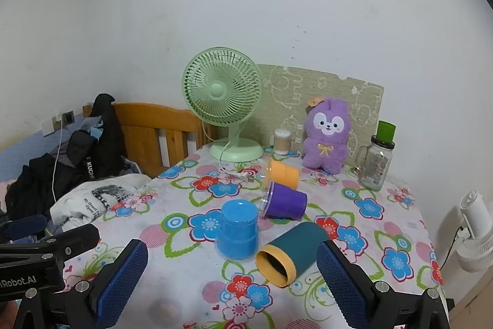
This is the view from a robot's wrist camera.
Question: Would the purple plush toy take up more room on the table than the blue cup at <237, 234>?
Answer: Yes

Question: If the camera faces along -z, as in OpenGL, which would have the smaller z coordinate, the blue cup at <237, 234> or the orange cup at <277, 171>?
Answer: The orange cup

Question: If I want to set a napkin beside the blue cup at <237, 234> on the side away from the purple plush toy, which side of the blue cup at <237, 234> is that in the image, right or left?
Answer: Left

Question: If a gripper can open just wide enough to grasp the blue cup at <237, 234>, can it open wide enough to grasp the purple plush toy?
Answer: No

Question: When painting this scene from back to front, would the purple plush toy be painted before the blue cup at <237, 234>?
Answer: Yes

Question: If you scanned the image starting at its right edge, which would you reach last, the blue cup at <237, 234> or the purple plush toy?
Answer: The blue cup

